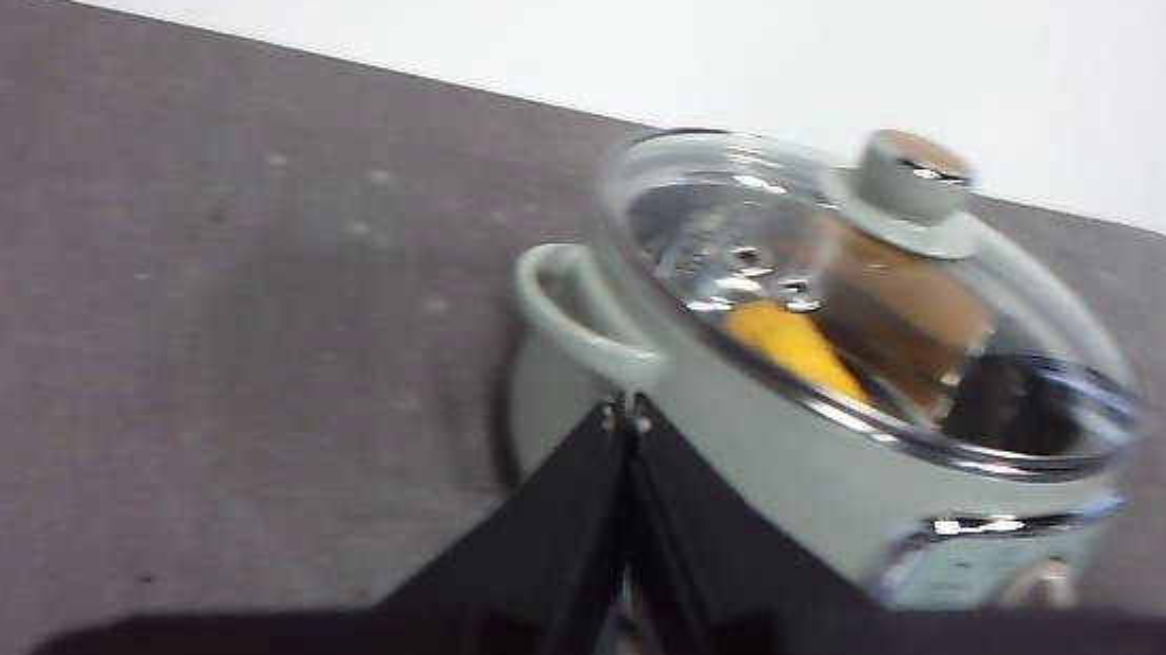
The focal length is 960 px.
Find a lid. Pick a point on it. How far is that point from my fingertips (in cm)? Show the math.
Where the fingertips would meet: pixel (623, 424), depth: about 13.3 cm
Lid: pixel (986, 365), depth: about 47.1 cm
Ahead = object depth - fingertip depth = 47.1 - 13.3 = 33.8 cm
Right of the fingertips: about 17.7 cm
Down from the fingertips: about 3.9 cm
Straight-line distance = sqrt(ahead^2 + right^2 + down^2) = sqrt(33.8^2 + 17.7^2 + 3.9^2) = 38.4 cm
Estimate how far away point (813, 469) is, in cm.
31.0
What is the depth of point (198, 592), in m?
0.333
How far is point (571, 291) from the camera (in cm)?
37.6
